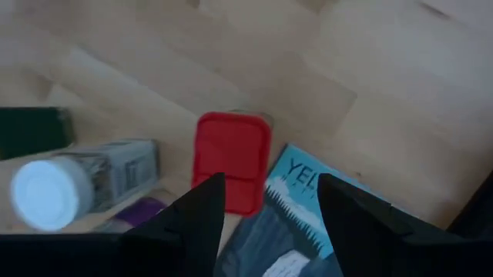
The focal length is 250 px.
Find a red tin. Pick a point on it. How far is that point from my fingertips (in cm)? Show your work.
Where the fingertips would meet: at (273, 182), depth: about 10.9 cm
Red tin: at (232, 160), depth: about 16.0 cm
Ahead = object depth - fingertip depth = 16.0 - 10.9 = 5.1 cm
Right of the fingertips: about -2.1 cm
Down from the fingertips: about -0.5 cm
Distance = sqrt(ahead^2 + right^2 + down^2) = sqrt(5.1^2 + (-2.1)^2 + (-0.5)^2) = 5.5 cm
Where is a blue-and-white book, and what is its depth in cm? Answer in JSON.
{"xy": [308, 200], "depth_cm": 23.1}
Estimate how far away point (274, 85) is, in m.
0.228
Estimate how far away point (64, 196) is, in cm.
14.7
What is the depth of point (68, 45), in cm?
24.6
